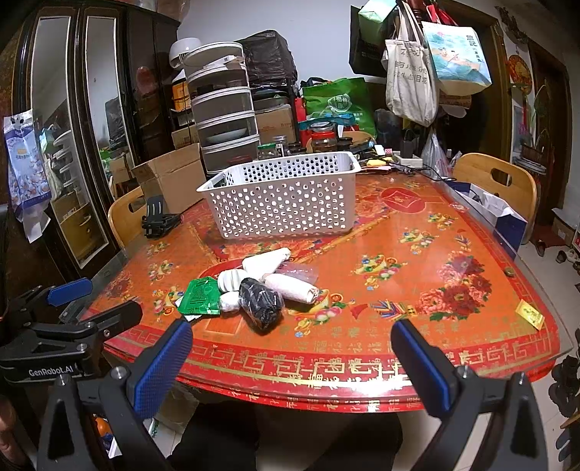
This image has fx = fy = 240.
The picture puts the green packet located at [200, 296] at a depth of 32.3 cm.
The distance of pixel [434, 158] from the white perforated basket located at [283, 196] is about 85.0 cm.
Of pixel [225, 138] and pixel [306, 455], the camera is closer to pixel [306, 455].
